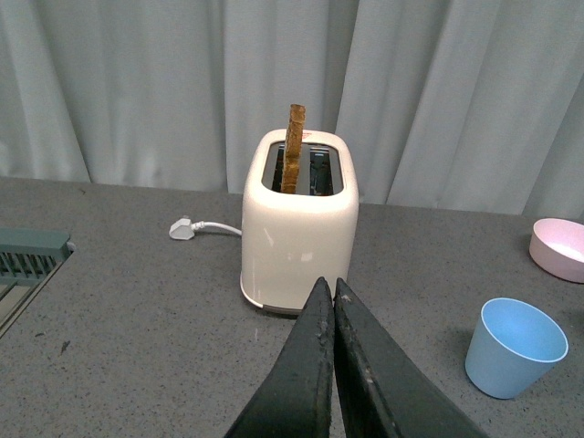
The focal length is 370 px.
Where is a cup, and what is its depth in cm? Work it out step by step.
Location: (532, 344)
Edge pixels: (472, 382), (542, 312)
Size in the image = sqrt((542 - 472)^2 + (382 - 312)^2) = 99 px
Real size: about 10.2 cm
Distance = focal length * real size / size in the image = 370 * 10.2 / 99 = 38.1 cm
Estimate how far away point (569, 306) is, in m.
0.502
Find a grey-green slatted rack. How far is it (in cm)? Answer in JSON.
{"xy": [33, 255], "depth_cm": 55.6}
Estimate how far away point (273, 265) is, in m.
0.407
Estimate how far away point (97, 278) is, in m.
0.496
